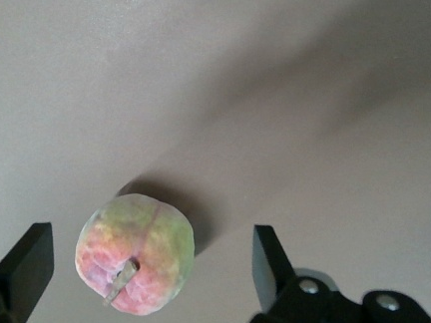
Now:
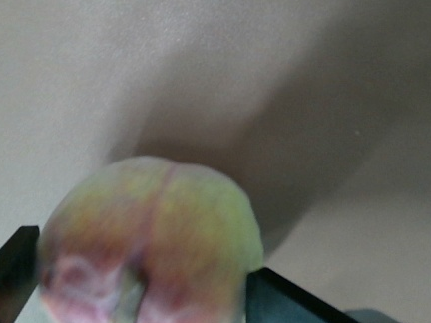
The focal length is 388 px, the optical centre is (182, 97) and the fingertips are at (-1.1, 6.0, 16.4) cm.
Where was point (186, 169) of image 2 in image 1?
[165, 211]
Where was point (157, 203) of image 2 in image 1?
[149, 230]
